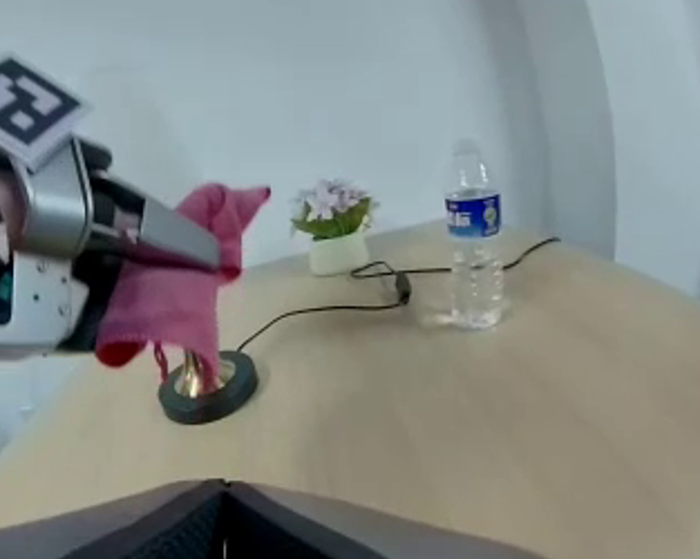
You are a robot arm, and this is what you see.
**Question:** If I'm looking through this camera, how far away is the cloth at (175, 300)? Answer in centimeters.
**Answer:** 16.6 cm

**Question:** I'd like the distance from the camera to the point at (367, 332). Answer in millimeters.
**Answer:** 502 mm

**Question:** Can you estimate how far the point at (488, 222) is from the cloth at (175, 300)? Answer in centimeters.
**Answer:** 36.6 cm

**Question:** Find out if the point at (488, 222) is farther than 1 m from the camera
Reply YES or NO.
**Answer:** NO

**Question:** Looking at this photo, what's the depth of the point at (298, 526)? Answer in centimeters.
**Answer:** 7.3 cm

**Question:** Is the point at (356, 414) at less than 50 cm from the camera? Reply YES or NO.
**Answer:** YES

